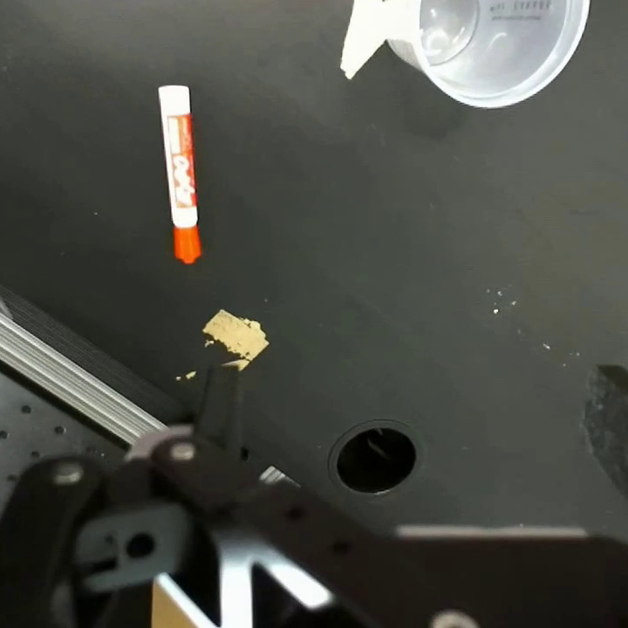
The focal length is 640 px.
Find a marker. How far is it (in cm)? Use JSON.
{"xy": [174, 92], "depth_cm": 42.5}
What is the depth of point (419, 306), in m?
0.53
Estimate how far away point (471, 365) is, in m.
0.56
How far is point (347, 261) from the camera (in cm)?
50.2
